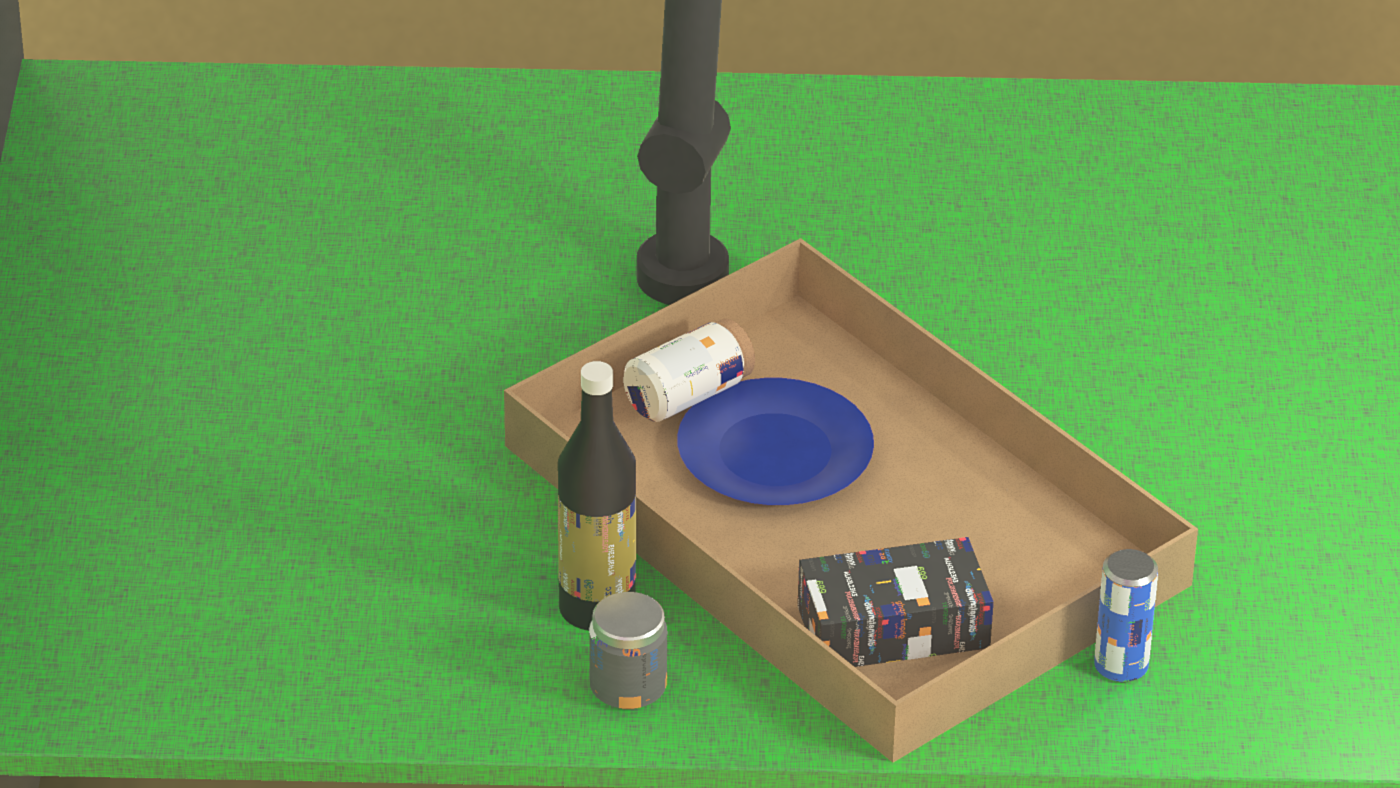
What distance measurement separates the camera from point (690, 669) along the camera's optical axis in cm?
461.1

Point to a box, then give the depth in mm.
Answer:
(897,602), 4591 mm

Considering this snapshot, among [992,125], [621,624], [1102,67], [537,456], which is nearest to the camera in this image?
[621,624]

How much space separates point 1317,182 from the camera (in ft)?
17.150

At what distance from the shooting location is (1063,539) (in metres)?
4.760

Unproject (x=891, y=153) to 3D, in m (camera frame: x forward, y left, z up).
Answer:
(5.258, -0.213, 0.268)

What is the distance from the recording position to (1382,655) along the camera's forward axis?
4639 millimetres

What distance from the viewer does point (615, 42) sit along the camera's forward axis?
679.8cm

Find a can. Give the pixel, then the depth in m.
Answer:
[1126, 615], 4.543 m

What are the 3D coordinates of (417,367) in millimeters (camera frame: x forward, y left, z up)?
(4961, 297, 28)

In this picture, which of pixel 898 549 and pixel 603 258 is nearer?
pixel 898 549

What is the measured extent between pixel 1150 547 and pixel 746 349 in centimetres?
47.4

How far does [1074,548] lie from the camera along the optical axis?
15.585 ft

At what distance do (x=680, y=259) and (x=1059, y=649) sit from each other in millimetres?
681

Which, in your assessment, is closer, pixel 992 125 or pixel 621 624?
pixel 621 624

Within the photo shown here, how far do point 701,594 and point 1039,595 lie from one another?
337mm

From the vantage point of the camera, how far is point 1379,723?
456.5cm

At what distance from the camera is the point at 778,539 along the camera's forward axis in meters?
4.755

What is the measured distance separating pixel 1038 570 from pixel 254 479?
804mm
